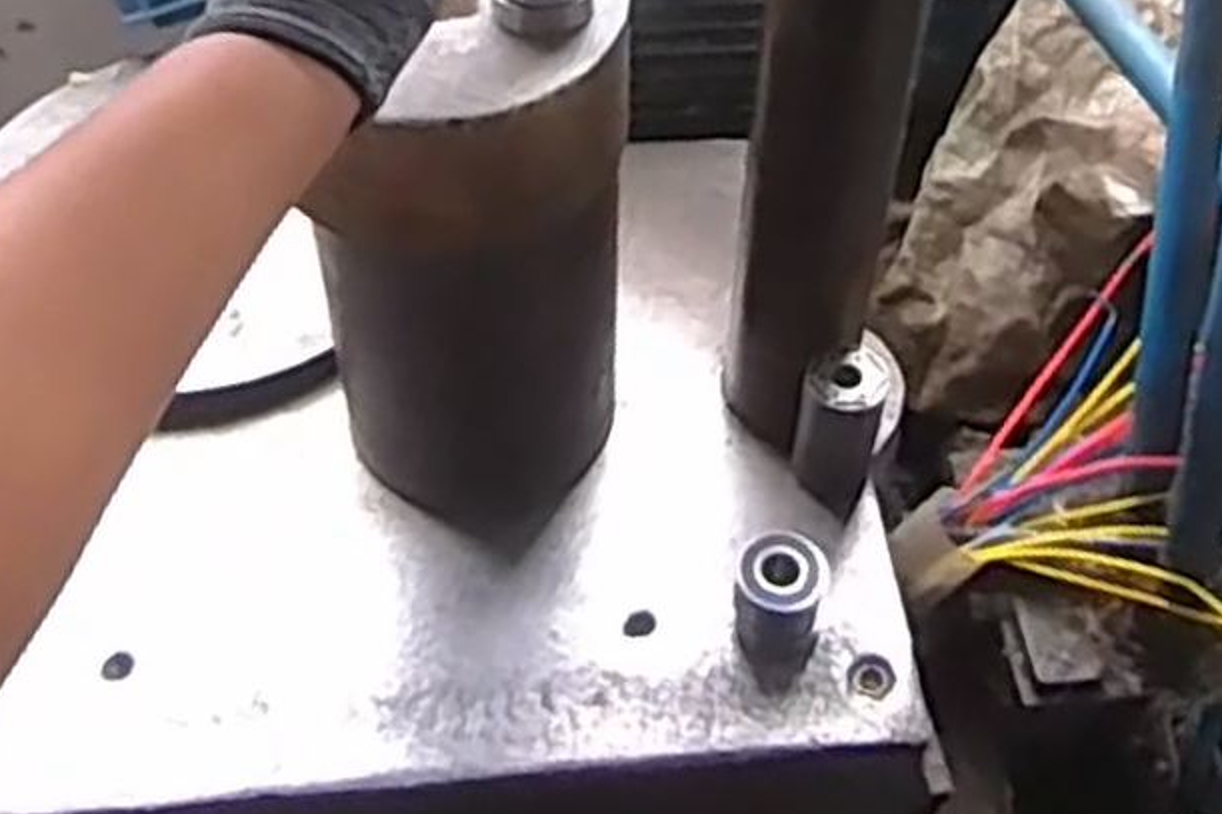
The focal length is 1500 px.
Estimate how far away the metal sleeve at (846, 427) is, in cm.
69.8
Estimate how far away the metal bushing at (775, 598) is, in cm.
65.7
